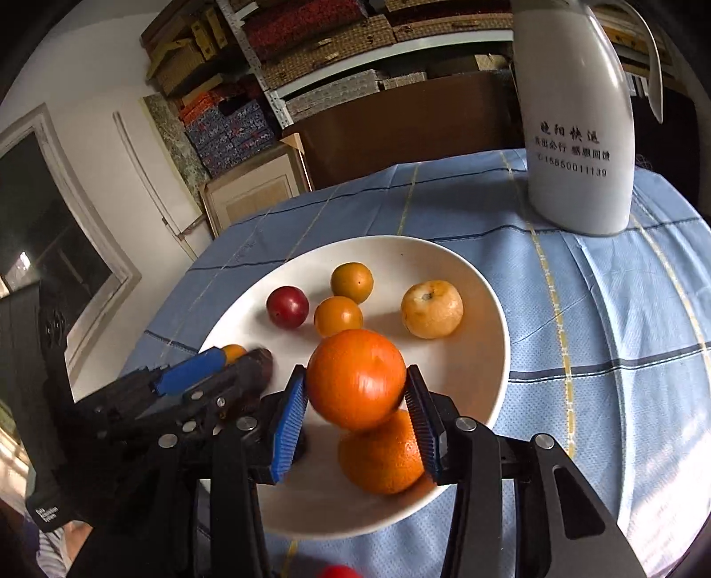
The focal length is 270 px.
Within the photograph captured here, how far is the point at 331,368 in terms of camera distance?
105mm

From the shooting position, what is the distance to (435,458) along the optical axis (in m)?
0.068

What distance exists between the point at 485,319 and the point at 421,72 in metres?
1.054

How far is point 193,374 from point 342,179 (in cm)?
105.5

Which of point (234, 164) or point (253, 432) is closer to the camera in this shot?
point (253, 432)

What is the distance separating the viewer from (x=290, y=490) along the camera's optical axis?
13.8cm

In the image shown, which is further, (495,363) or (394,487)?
(495,363)

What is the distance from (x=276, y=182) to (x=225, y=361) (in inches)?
42.47

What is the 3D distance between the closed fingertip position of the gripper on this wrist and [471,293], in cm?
10.2

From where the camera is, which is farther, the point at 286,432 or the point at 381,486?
the point at 381,486

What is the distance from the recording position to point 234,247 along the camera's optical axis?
0.489 metres

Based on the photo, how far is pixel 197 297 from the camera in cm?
40.0

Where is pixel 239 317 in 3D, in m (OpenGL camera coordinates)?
(-0.121, -0.015, -0.261)

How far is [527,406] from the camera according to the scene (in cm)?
13.6

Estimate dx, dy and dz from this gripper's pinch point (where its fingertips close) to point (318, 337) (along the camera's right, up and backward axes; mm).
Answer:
(-34, 7, -103)

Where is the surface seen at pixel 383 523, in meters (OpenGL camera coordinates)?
(0.012, -0.097, -0.091)

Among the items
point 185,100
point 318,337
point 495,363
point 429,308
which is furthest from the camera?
point 185,100

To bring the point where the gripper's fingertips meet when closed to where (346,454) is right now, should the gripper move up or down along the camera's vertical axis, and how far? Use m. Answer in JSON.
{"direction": "down", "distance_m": 0.036}

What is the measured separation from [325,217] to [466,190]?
219mm

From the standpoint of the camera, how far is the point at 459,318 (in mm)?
174

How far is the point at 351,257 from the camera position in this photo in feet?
0.881

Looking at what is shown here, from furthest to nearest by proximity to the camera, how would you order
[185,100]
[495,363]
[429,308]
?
1. [185,100]
2. [429,308]
3. [495,363]

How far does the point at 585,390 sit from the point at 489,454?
4.91 inches

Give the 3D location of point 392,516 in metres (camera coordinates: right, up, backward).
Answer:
(0.015, -0.094, -0.093)

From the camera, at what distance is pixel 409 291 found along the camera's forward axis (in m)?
0.186

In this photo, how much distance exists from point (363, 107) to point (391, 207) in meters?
0.758

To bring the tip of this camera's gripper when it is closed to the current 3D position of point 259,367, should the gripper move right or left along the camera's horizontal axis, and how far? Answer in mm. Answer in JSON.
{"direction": "left", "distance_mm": 61}
